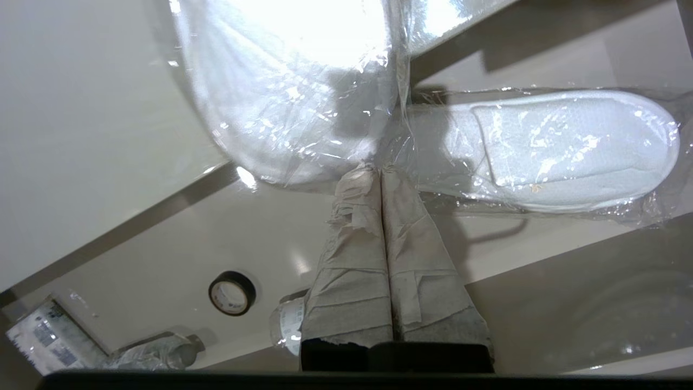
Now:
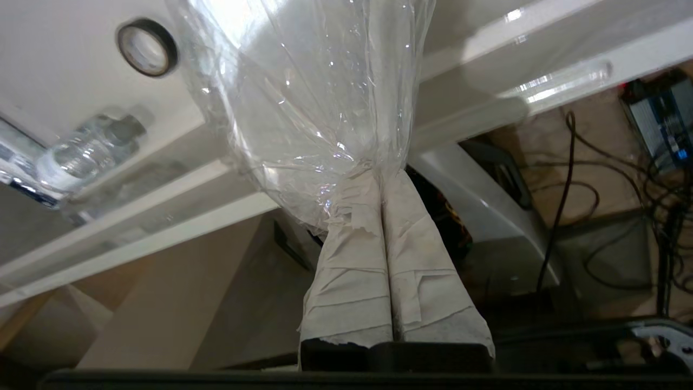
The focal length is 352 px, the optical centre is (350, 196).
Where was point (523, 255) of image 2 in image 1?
out of view
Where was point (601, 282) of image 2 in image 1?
out of view
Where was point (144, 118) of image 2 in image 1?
[207, 339]
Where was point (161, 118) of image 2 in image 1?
[225, 340]
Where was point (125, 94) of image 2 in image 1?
[198, 320]
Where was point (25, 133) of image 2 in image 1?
[92, 337]
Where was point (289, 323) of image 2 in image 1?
out of view
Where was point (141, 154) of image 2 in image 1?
[193, 367]
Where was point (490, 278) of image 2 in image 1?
out of view
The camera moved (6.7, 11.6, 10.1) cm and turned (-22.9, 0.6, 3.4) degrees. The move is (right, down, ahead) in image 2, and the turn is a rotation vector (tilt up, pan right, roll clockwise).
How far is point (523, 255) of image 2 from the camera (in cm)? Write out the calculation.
Same point in image 1: out of view, so can't triangulate
Estimated depth ≈ 75.2 cm
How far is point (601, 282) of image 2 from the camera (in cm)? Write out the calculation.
Same point in image 1: out of view, so can't triangulate
Estimated depth ≈ 103.9 cm
